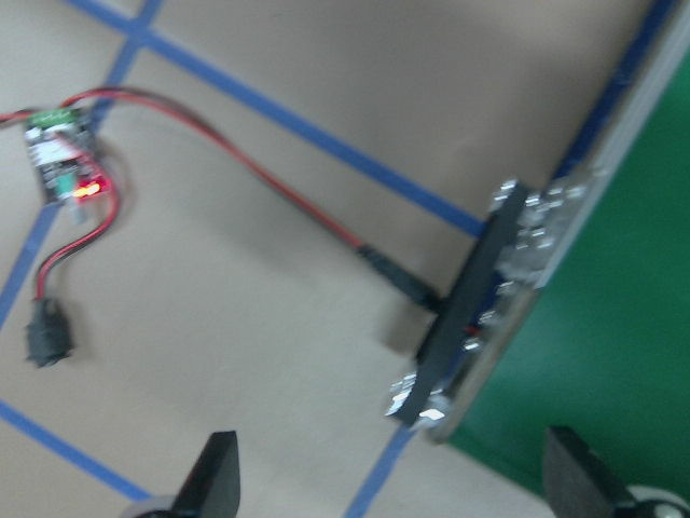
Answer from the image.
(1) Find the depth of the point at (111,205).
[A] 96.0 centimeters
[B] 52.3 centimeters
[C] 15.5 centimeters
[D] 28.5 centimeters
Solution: [D] 28.5 centimeters
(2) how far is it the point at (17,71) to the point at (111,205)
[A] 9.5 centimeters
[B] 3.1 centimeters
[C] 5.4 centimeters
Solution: [A] 9.5 centimeters
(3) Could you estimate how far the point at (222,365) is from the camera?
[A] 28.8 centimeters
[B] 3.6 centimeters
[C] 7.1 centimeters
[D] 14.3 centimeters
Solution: [A] 28.8 centimeters
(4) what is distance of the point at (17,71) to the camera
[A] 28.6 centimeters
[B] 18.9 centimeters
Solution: [A] 28.6 centimeters
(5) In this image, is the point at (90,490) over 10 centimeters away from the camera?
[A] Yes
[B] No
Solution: [A] Yes
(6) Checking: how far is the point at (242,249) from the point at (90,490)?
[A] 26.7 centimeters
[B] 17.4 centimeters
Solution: [B] 17.4 centimeters
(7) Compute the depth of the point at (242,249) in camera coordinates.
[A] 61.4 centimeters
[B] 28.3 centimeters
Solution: [B] 28.3 centimeters
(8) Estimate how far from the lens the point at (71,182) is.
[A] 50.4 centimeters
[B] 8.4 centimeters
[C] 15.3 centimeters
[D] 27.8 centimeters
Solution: [D] 27.8 centimeters
